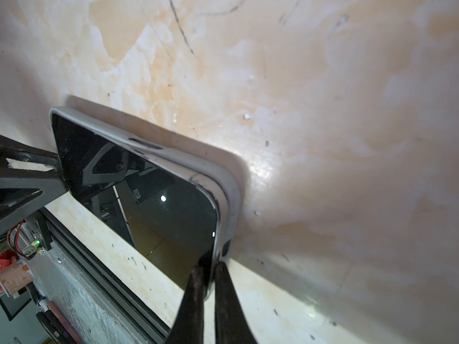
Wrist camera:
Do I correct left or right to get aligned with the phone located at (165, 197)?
left

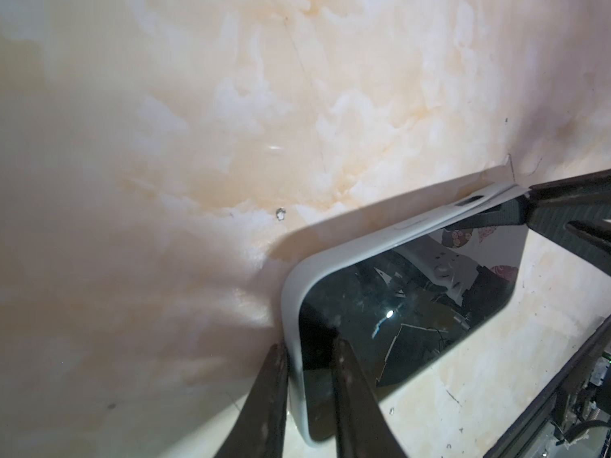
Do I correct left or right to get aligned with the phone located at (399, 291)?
right

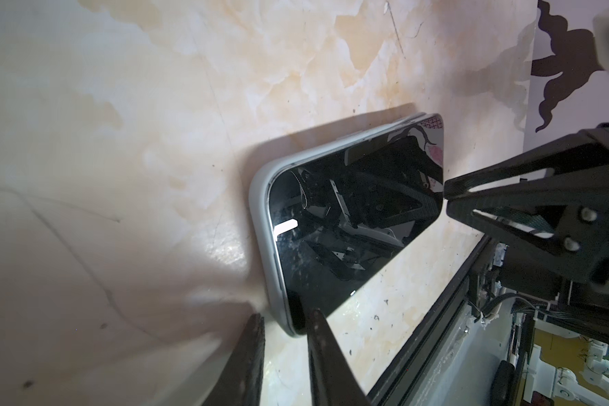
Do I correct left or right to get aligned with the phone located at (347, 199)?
right

